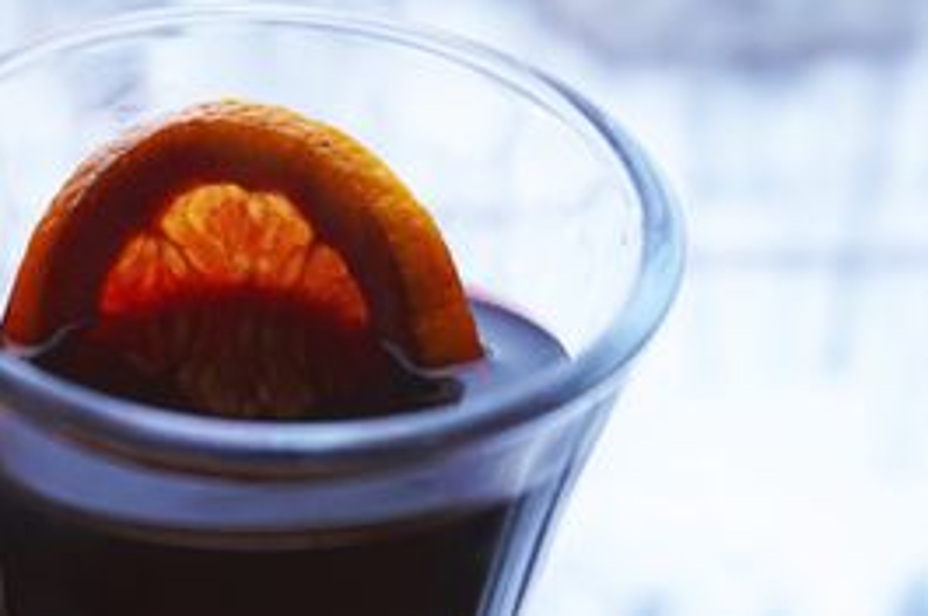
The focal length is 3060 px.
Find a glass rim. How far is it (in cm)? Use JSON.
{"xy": [285, 432], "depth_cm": 28.8}
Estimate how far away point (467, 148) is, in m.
0.340
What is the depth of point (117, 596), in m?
0.311
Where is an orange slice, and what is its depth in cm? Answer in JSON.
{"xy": [239, 271], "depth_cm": 31.6}
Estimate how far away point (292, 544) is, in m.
0.300
